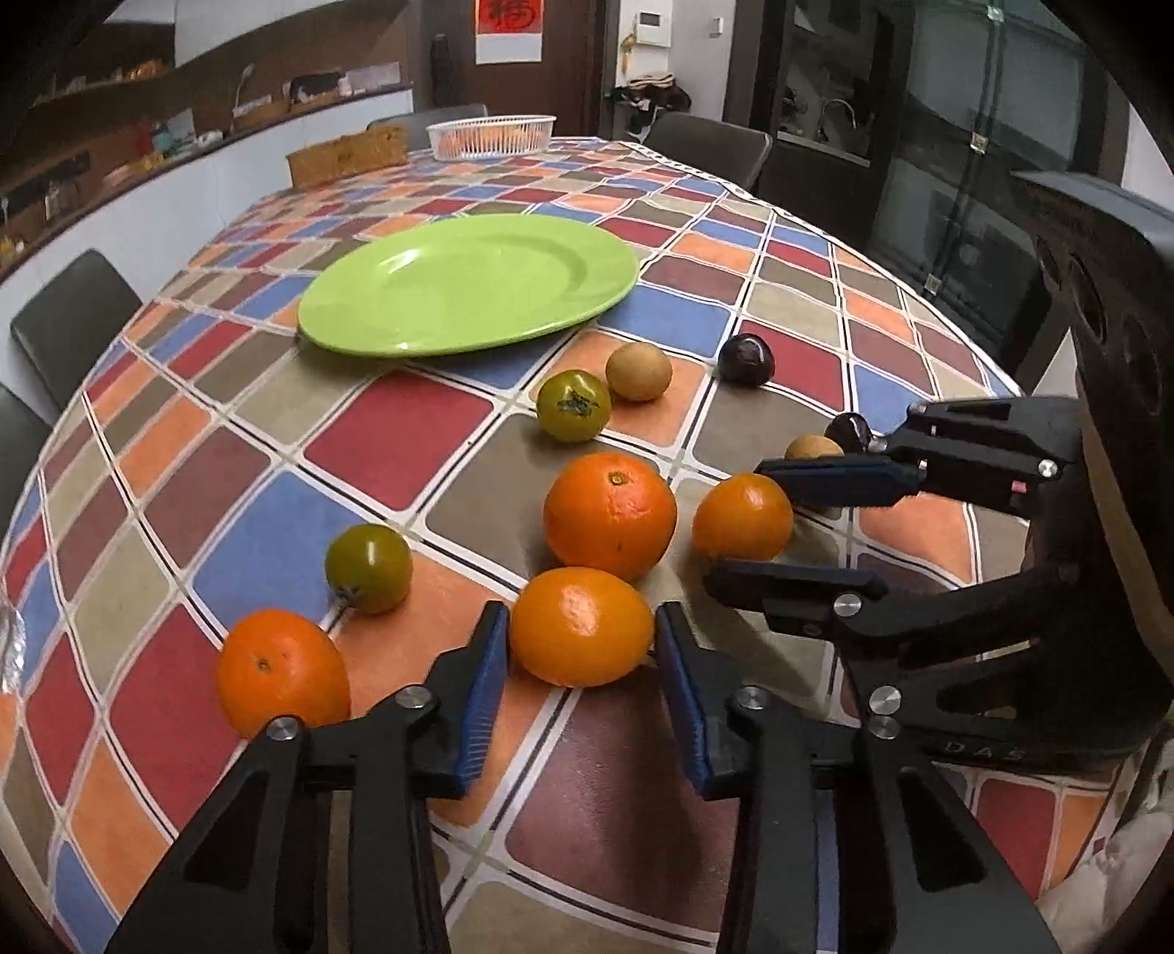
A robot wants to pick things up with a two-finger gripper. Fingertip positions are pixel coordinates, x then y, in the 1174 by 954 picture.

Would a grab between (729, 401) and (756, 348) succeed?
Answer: Yes

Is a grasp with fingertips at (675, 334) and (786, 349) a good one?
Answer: No

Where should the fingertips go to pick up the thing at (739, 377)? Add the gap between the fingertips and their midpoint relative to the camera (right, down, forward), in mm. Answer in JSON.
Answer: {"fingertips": [[679, 362], [801, 382]], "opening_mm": 66, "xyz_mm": [80, -63, 209]}

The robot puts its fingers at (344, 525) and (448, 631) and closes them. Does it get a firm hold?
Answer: Yes

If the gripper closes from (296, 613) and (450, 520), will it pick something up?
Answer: Yes

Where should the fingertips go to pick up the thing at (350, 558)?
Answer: [[321, 625], [441, 539]]

